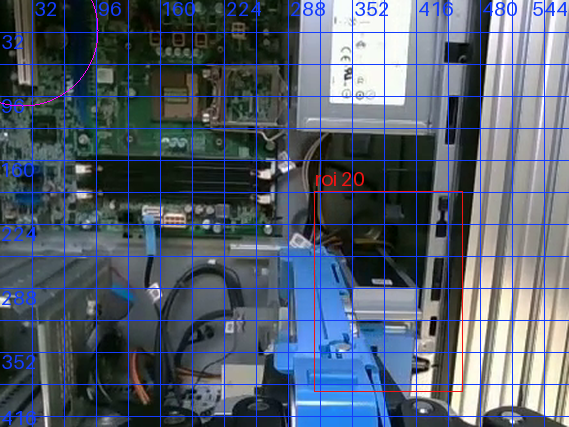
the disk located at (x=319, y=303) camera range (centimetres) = 18.0
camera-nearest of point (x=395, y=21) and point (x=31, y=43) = point (x=395, y=21)
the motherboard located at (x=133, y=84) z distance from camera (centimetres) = 42.4
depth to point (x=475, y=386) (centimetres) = 49.1
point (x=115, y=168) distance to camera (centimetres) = 43.0
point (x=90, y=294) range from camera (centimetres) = 40.7
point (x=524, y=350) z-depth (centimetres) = 48.7
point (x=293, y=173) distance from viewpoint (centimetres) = 44.5
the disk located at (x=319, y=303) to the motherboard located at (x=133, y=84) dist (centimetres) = 31.3
